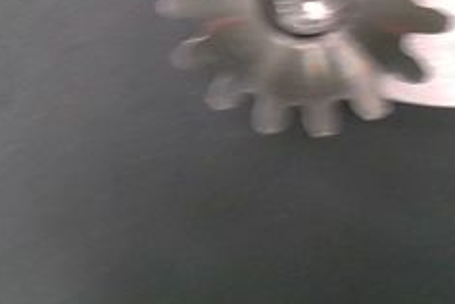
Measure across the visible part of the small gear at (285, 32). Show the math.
Actual size ~ 4.5 cm
Edge pixels: (176, 53), (425, 6)
Size in pixels = sqrt((425 - 176)**2 + (53 - 6)**2) = 253 px
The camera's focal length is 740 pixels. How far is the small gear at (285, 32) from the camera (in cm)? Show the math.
Depth = focal length * actual size / size in pixels = 740 * 4.5 / 253 = 13.2 cm
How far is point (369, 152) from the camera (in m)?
0.171
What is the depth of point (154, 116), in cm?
17.3
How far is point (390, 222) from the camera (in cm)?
17.4
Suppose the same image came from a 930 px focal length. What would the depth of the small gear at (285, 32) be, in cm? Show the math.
Depth = focal length * actual size / size in pixels = 930 * 4.5 / 253 = 16.5 cm
